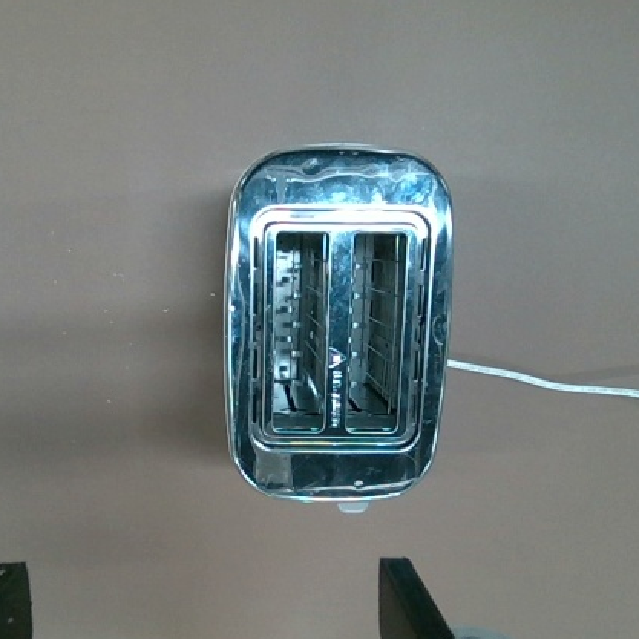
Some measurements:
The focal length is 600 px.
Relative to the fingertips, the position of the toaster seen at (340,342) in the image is higher.
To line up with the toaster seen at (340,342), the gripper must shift right.
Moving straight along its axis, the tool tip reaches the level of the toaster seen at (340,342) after 0.251m.
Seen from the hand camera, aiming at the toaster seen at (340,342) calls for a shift up.
